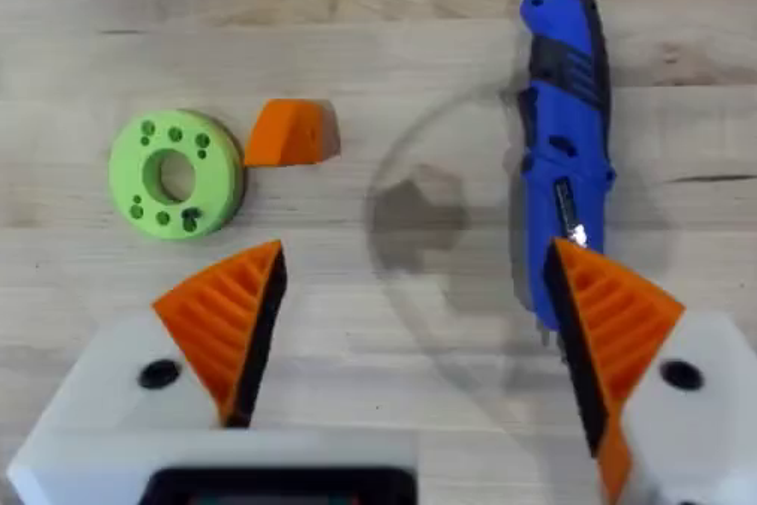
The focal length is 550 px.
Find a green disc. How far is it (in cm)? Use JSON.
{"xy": [166, 132], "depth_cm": 36.1}
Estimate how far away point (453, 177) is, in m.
0.366
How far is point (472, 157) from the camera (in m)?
0.363
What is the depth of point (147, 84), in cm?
37.9
